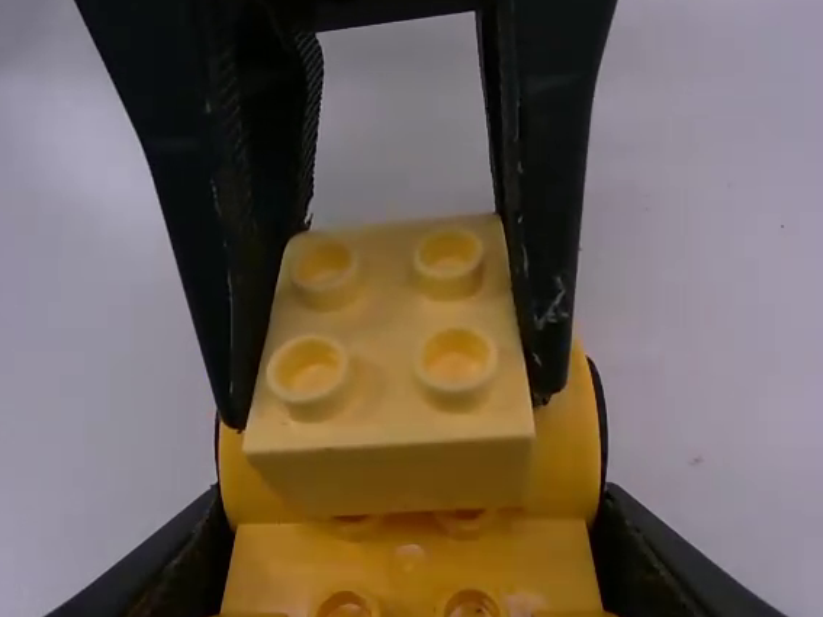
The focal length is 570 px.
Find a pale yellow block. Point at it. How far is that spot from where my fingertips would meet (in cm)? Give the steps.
Where the fingertips would meet: pixel (415, 520), depth ≈ 9.5 cm
Pale yellow block: pixel (392, 370), depth ≈ 6.7 cm
Ahead = object depth - fingertip depth = 6.7 - 9.5 = -2.8 cm
Right of the fingertips ≈ -0.3 cm
Down from the fingertips ≈ -2.8 cm
Total distance = sqrt(ahead^2 + right^2 + down^2) = sqrt((-2.8)^2 + (-0.3)^2 + (-2.8)^2) = 4.0 cm
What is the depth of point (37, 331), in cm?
14.1
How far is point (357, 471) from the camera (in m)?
0.067
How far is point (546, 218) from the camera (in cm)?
6.3
